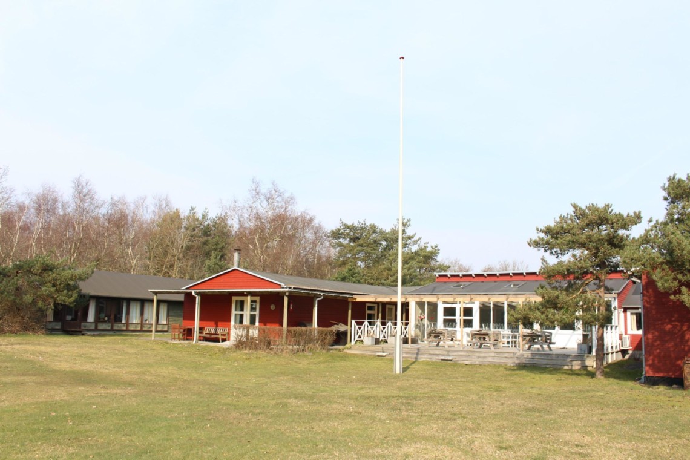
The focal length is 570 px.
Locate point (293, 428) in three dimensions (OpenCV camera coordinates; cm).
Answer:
(-77, 300, 858)

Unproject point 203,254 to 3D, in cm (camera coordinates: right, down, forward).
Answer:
(-1296, 224, 5169)

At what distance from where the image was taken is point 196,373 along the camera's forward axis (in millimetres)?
16359

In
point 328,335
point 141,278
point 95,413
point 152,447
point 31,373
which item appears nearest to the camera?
point 152,447

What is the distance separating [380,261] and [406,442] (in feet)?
147

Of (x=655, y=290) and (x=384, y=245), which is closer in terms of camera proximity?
(x=655, y=290)

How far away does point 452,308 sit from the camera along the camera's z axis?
28016 millimetres

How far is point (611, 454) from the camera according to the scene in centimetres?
716

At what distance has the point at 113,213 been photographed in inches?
1943

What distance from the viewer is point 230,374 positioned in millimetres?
16078

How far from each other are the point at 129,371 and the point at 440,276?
23304 millimetres

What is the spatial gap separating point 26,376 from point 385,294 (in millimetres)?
20230

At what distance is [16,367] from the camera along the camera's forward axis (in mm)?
15664

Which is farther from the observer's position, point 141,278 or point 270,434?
point 141,278

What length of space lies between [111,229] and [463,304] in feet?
112

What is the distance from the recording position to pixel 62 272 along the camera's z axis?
26.2 m

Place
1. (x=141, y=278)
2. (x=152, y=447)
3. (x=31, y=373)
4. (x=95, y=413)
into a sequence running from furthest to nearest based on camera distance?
(x=141, y=278), (x=31, y=373), (x=95, y=413), (x=152, y=447)

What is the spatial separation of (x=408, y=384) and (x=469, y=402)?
3214mm

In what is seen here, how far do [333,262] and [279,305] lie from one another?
88.6 feet

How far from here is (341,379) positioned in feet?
50.6

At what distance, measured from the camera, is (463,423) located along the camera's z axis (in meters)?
9.12

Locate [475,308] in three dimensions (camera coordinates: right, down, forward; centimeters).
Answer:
(607, 368, 2634)

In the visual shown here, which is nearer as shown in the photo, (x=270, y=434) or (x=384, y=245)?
(x=270, y=434)
